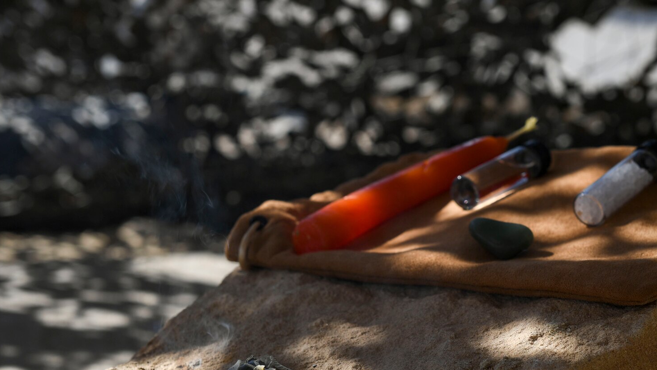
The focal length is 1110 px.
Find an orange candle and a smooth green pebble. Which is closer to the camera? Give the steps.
Orange candle: pixel (393, 194), depth ≈ 45.5 cm
Smooth green pebble: pixel (500, 237), depth ≈ 38.6 cm
Depths: 38.6 < 45.5
Answer: smooth green pebble
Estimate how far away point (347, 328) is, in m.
0.377
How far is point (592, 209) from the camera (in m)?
0.405
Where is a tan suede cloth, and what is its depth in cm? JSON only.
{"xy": [561, 243], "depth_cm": 39.5}
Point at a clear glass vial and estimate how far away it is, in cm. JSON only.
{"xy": [622, 182], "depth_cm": 41.2}
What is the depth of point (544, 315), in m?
0.354
